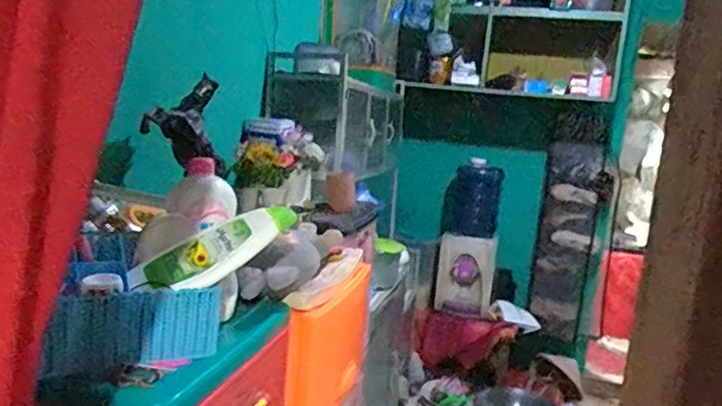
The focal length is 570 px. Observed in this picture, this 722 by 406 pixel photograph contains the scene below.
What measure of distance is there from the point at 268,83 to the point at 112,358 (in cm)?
133.2

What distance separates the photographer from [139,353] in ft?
2.33

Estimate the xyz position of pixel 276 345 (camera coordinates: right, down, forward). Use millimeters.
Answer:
(-143, 241, 962)

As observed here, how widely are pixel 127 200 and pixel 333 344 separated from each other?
1.624 ft

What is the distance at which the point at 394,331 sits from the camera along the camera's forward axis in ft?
8.75

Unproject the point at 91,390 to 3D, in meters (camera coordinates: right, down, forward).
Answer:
(-0.322, 0.224, 0.680)

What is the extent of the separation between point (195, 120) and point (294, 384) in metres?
0.61

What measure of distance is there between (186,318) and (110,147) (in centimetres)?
59.2

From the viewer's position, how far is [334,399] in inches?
46.31

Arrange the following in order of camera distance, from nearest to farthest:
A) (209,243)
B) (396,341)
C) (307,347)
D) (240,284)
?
(209,243) → (240,284) → (307,347) → (396,341)

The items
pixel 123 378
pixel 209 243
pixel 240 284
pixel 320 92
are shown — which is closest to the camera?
pixel 123 378

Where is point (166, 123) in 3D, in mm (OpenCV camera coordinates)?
(-407, -167, 1193)

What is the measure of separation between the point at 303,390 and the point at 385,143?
1.49m

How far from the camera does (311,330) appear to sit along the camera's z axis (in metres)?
1.10

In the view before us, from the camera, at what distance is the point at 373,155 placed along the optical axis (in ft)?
7.72

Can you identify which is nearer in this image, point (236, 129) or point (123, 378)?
point (123, 378)

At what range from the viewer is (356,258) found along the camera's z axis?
137.2 cm

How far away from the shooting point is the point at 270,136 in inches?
70.78

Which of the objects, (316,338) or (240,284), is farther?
(316,338)

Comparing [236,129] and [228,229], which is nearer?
[228,229]

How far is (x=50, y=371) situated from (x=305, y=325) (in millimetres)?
500

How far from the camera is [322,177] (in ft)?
6.19

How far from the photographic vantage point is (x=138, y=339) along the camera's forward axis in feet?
2.34
